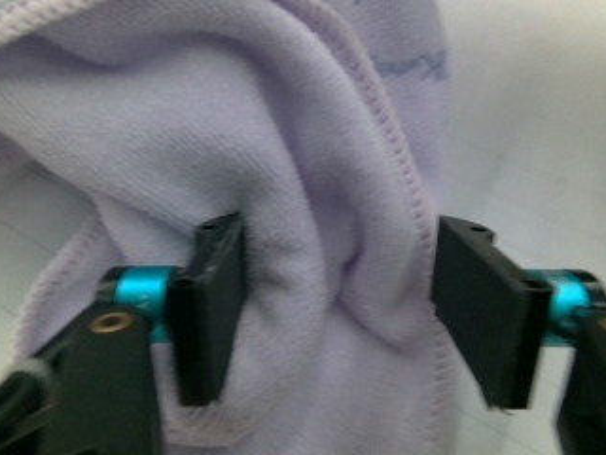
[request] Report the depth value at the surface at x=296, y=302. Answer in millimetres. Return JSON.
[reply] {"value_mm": 88}
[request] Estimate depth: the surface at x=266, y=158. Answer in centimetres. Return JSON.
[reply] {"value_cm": 8.6}
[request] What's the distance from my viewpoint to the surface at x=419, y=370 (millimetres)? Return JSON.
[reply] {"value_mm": 97}
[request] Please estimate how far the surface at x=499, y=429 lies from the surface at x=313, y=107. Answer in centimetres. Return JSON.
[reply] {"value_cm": 9.6}
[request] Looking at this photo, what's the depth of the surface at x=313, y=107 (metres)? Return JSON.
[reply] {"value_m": 0.091}
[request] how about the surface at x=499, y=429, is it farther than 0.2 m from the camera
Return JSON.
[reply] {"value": false}
